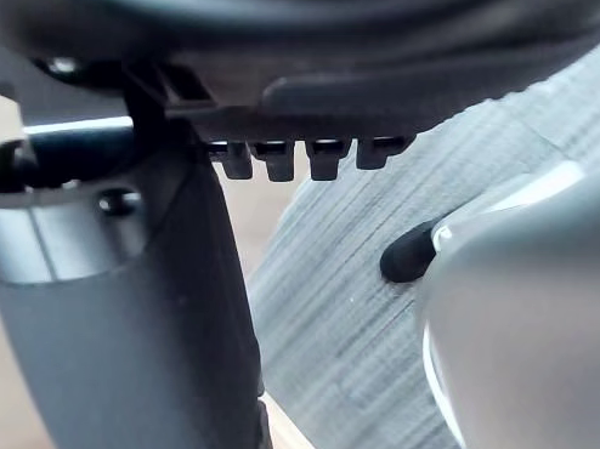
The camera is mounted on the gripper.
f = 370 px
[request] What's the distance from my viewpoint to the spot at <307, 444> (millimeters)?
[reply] Approximately 642 mm.
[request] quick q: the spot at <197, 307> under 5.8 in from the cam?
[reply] Yes.
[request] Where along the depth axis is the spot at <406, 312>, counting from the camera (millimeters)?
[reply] I'd estimate 590 mm.
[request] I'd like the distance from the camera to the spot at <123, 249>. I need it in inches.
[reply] Depth: 2.0 in.
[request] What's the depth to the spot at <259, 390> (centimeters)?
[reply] Its depth is about 9.1 cm.
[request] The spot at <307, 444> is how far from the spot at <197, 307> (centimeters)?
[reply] It's about 68.9 cm.
